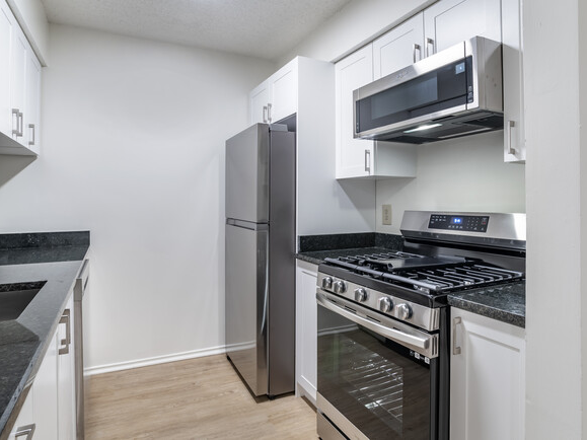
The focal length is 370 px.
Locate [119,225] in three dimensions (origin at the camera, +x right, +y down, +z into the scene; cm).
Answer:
(-128, 4, 273)

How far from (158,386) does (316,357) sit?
45.7 inches

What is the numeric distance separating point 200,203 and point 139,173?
0.50 meters

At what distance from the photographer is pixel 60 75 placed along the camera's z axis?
256 cm

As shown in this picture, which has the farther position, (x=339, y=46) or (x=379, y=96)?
(x=339, y=46)

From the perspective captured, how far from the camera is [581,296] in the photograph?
0.67m

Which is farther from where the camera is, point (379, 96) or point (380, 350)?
point (379, 96)

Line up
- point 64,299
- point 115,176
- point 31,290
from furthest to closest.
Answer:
1. point 115,176
2. point 31,290
3. point 64,299

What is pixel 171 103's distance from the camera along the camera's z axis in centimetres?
288

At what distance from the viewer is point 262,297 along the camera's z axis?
2351mm

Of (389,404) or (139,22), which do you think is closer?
(389,404)

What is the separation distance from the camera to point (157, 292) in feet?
9.40

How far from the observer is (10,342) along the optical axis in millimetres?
839

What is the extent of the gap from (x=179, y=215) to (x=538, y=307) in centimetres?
258

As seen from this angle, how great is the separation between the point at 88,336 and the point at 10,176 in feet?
3.85

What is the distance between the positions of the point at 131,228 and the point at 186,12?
154 centimetres

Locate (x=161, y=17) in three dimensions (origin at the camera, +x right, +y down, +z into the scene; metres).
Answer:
(-0.87, -1.34, 2.46)

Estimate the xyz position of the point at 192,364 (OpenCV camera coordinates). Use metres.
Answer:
(-0.78, 1.11, 2.86)

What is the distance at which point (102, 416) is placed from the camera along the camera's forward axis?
215 centimetres

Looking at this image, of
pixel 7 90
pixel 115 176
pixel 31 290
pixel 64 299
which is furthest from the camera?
pixel 115 176

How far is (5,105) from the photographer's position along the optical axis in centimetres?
171

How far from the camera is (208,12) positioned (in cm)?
240

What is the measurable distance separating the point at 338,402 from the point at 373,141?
1417mm
